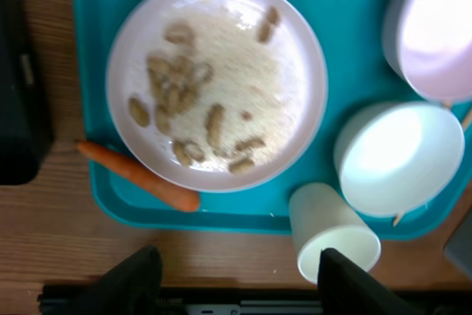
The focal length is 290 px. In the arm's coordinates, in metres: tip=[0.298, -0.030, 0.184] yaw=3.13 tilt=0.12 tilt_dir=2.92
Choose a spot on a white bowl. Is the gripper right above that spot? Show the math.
White bowl: pixel (399, 153)
Where the gripper would land: (217, 104)
Offset right in the picture ~ 0.198 m
Offset up in the picture ~ -0.063 m
Picture right, in the arm's axes = (cos(yaw), sin(yaw)) = (cos(3.13), sin(3.13)) = (-1.000, 0.012)
Picture up, in the arm's axes = (-sin(yaw), cos(yaw)) = (-0.012, -1.000)
Move = offset right * picture right + offset up * picture up = 0.198 * (-1.000, 0.012) + (-0.063) * (-0.012, -1.000) = (-0.197, 0.065) m
Target = tip + move = (0.298, -0.030) + (-0.197, 0.065) = (0.101, 0.035) m
Distance to move = sqrt((-0.197)**2 + 0.065**2) = 0.207 m
Lined up (within 0.02 m)? 0.207 >= 0.02, so no
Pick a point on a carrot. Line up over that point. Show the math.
Carrot: pixel (179, 197)
Where the gripper would land: (217, 104)
Offset right in the picture ~ -0.040 m
Offset up in the picture ~ -0.088 m
Picture right, in the arm's axes = (cos(yaw), sin(yaw)) = (cos(3.13), sin(3.13)) = (-1.000, 0.012)
Picture up, in the arm's axes = (-sin(yaw), cos(yaw)) = (-0.012, -1.000)
Move = offset right * picture right + offset up * picture up = -0.040 * (-1.000, 0.012) + (-0.088) * (-0.012, -1.000) = (0.041, 0.088) m
Target = tip + move = (0.298, -0.030) + (0.041, 0.088) = (0.339, 0.058) m
Distance to move = sqrt(0.041**2 + 0.088**2) = 0.097 m
Lined up already (within 0.02 m)? 0.097 >= 0.02, so no
